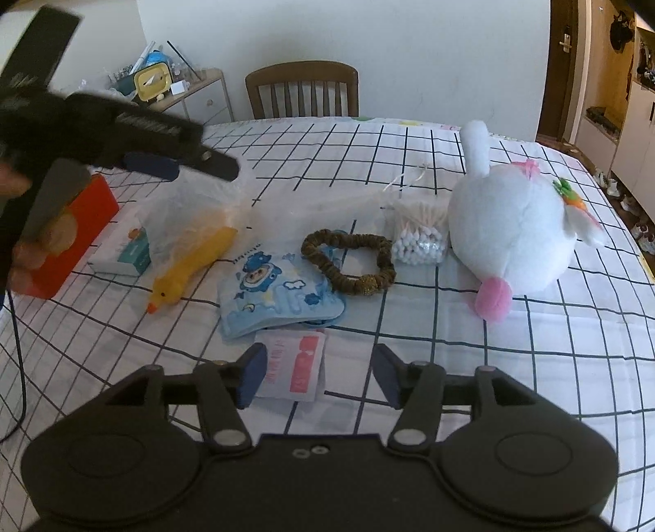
[INFO] true width of the blue cartoon pouch @ [274, 287]: 88 millimeters
[INFO] the blue cartoon pouch @ [274, 287] distance to camera: 224 millimeters
